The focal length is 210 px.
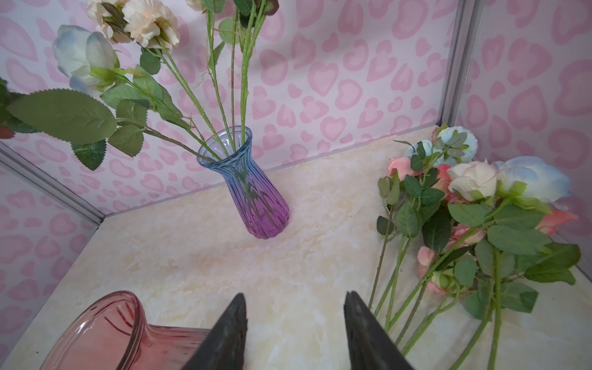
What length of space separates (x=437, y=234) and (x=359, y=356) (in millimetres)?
313

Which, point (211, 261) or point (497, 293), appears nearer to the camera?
point (497, 293)

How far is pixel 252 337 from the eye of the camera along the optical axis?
1.143 ft

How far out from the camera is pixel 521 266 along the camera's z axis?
27.6 centimetres

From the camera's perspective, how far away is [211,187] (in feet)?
2.211

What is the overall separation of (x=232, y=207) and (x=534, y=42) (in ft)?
2.174

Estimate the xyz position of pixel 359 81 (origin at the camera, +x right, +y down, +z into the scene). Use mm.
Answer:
(161, -238, 506)

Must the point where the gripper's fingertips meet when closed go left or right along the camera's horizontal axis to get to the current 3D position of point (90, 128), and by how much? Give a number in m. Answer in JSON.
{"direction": "left", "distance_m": 0.193}

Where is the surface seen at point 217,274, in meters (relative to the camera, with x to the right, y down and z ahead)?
(-0.165, 0.180, 0.448)

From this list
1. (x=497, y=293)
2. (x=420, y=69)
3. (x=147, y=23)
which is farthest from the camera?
(x=420, y=69)

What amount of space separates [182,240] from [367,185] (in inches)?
19.35

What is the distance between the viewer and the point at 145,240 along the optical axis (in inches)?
23.51

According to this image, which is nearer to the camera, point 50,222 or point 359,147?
point 359,147

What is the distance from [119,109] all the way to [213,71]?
0.164m

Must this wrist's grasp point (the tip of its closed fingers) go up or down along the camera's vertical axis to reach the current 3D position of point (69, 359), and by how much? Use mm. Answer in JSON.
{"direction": "down", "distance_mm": 102}

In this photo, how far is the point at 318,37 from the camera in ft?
1.463

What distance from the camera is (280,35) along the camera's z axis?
442mm

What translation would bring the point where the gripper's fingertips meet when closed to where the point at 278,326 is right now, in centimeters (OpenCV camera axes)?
(-2.4, 17.0, 25.4)

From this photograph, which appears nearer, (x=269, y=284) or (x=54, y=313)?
(x=269, y=284)

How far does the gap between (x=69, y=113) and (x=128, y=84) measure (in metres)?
0.163

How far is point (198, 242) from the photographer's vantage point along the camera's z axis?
529 mm

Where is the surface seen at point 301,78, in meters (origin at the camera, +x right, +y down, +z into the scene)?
(0.018, -0.242, 0.497)

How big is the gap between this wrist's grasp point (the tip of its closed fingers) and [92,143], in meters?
0.264

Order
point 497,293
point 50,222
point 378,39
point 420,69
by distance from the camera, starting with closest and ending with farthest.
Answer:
point 497,293, point 378,39, point 420,69, point 50,222

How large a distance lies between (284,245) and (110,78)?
0.386m

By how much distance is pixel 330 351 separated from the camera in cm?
30.6

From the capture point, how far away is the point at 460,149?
0.408m
